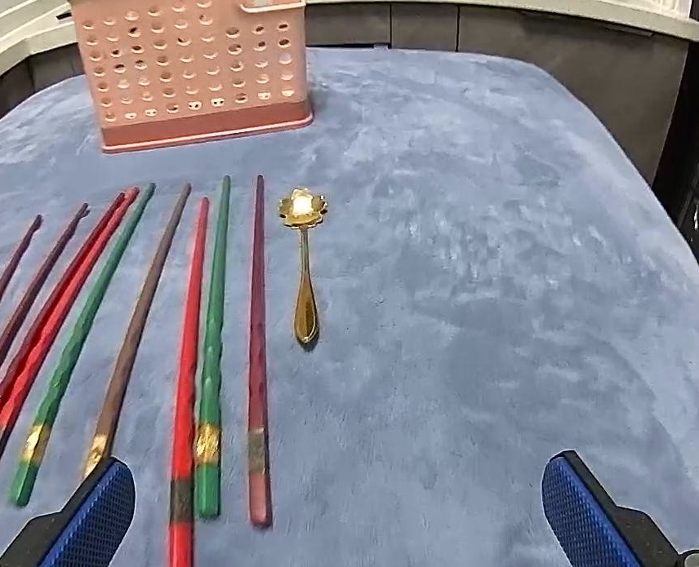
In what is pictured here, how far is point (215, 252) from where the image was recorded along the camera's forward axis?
283 mm

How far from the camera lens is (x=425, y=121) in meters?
0.414

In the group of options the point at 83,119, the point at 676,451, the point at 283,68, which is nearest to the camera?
the point at 676,451

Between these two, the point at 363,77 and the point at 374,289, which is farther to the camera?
the point at 363,77

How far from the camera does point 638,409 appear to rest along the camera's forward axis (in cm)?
20.1

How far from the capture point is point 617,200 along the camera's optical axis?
1.073ft

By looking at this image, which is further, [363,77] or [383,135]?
[363,77]

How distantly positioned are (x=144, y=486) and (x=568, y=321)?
0.701 ft

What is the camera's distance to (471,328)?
0.240 m

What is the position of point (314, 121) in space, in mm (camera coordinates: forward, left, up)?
(419, 29, 140)

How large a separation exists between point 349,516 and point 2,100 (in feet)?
3.011

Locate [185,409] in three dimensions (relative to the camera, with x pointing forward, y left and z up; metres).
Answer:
(0.204, 0.070, -0.053)

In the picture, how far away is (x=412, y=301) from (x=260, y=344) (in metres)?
0.079

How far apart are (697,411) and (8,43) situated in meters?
1.091

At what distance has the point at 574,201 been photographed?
32.6cm

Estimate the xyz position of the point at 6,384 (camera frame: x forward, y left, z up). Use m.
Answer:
(0.209, 0.173, -0.048)

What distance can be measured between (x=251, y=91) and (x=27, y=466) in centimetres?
31.8

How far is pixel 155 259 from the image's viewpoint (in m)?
0.278

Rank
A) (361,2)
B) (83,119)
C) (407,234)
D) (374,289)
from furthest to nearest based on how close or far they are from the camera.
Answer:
1. (361,2)
2. (83,119)
3. (407,234)
4. (374,289)

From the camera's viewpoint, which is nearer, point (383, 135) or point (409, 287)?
point (409, 287)

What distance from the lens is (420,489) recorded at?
180mm

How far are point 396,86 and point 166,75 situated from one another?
0.745 ft

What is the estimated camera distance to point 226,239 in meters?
0.295
